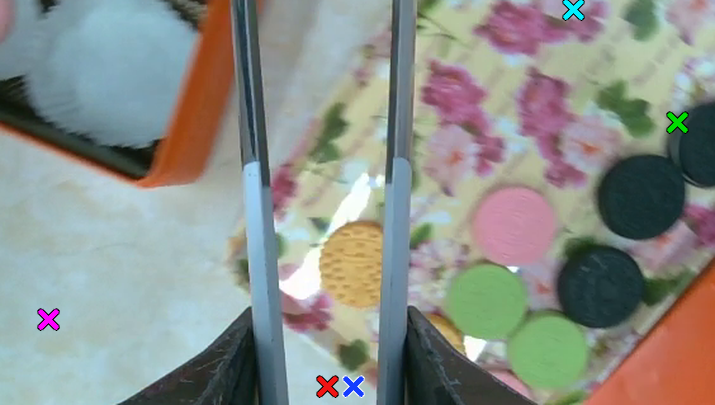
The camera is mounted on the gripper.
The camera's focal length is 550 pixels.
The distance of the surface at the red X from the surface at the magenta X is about 7.1 inches.
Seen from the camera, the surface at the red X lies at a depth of 12.8 inches.
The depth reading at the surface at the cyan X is 11.9 inches.
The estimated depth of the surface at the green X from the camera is 11.8 inches.
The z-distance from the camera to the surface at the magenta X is 13.2 inches.
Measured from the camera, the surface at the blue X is 12.8 inches away.
